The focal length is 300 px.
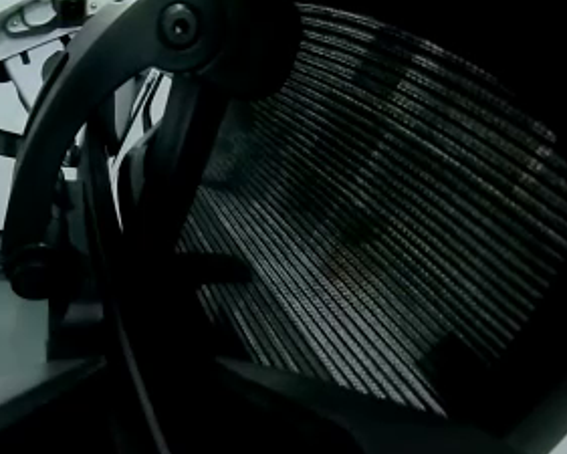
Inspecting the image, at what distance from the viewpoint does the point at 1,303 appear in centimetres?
80.5

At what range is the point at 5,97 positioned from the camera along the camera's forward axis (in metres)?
0.615

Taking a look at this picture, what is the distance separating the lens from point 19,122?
688 mm

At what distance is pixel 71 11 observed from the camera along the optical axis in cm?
15.7

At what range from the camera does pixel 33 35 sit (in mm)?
149
